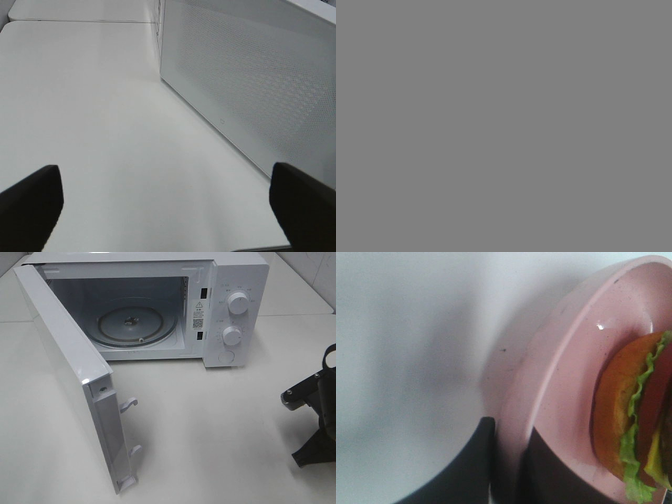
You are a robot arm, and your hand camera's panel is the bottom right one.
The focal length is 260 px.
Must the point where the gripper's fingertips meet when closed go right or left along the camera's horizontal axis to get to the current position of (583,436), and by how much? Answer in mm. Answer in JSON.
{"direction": "right", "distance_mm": 47}

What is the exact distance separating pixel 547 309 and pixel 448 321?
0.062 metres

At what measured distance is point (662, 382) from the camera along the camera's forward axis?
0.441 ft

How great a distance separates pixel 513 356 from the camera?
14.7 centimetres

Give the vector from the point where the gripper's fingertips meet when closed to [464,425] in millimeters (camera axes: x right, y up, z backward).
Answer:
(-21, 2, -15)

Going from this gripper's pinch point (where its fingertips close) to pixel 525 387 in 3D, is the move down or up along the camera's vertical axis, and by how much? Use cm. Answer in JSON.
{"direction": "up", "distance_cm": 2.5}

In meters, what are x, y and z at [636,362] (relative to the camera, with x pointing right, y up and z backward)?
(0.072, 0.004, -0.144)

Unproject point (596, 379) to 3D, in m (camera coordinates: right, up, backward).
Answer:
(0.054, -0.007, -0.155)

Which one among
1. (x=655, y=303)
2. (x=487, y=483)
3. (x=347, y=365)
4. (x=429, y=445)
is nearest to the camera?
(x=487, y=483)

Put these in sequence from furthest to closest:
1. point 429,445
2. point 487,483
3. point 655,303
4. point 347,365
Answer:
point 655,303
point 429,445
point 347,365
point 487,483

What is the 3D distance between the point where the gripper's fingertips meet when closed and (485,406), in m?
0.026

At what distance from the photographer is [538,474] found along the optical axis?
0.245 feet

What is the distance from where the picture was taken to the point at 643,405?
140 mm

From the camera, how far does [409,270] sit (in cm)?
11.0

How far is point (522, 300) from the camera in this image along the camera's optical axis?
14.3cm

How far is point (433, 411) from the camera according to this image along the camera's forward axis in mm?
124

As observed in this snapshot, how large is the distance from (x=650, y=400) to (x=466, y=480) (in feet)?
0.361

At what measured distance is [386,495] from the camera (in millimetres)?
118

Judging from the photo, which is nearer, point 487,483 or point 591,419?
point 487,483

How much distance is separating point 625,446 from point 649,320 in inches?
3.17

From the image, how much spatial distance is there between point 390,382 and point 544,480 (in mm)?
75

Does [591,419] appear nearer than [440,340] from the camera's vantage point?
No

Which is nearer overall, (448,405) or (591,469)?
(448,405)

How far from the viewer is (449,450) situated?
0.132 metres

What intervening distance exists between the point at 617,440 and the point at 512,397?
0.276 feet

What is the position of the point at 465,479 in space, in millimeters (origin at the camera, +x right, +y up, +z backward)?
(-10, -29, -70)

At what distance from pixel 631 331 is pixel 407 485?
0.493 ft
